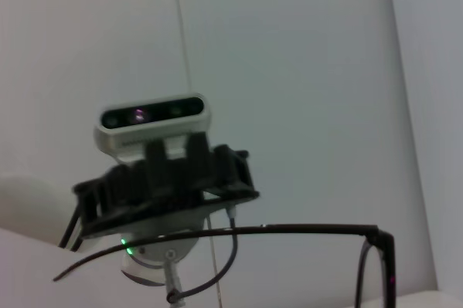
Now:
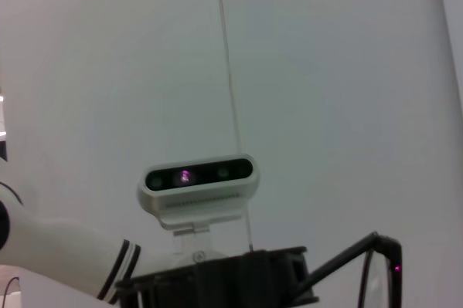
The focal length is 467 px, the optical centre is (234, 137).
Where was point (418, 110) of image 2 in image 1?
[364, 73]
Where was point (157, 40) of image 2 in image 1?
[107, 4]
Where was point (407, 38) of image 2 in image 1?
[353, 3]
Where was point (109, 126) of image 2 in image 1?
[61, 93]
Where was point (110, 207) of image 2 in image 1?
[65, 174]
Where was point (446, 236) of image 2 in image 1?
[390, 190]
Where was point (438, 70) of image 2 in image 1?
[382, 34]
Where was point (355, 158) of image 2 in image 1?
[306, 120]
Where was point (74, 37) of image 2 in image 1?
[20, 1]
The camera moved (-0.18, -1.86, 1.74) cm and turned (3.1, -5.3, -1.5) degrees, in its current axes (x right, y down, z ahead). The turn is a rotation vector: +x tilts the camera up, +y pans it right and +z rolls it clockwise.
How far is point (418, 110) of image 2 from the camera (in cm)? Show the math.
Same point in image 1: (364, 73)
Lens distortion: small
Corrected for the turn = (364, 73) rotated by (-3.1, 5.3, 1.5) degrees = (412, 101)
Parallax in y = 101 - 110 = -9 px, too small to triangulate
Depth by eye ≈ 82.1 cm
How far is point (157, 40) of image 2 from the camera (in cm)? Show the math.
Same point in image 1: (107, 4)
Lens distortion: small
Corrected for the turn = (107, 4) rotated by (-3.1, 5.3, 1.5) degrees = (157, 31)
Parallax in y = 31 - 40 = -9 px, too small to triangulate
Depth by eye ≈ 79.1 cm
